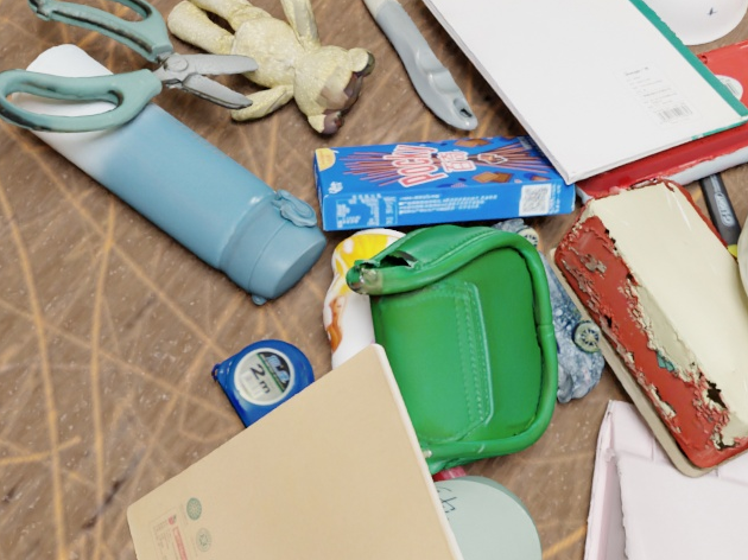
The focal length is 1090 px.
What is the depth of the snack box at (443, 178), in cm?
70.2
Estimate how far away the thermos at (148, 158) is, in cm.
69.5
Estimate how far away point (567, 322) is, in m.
0.659
